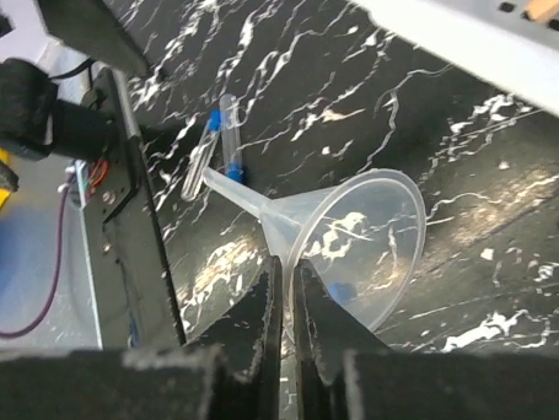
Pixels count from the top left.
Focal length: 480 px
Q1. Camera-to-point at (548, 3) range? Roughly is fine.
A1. Maybe 23 cm.

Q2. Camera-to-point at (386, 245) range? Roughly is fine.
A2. Maybe 17 cm.

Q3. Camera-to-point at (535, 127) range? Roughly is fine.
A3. Maybe 25 cm.

